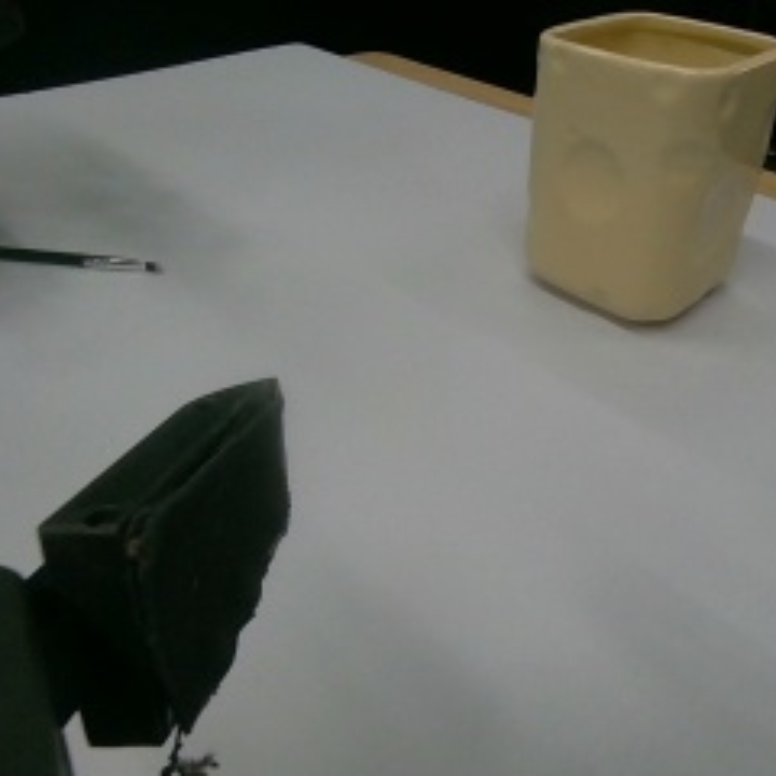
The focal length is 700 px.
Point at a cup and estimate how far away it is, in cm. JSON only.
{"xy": [657, 85], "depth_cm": 24.8}
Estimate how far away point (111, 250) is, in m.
0.352
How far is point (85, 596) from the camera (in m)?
0.066
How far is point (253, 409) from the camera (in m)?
0.088
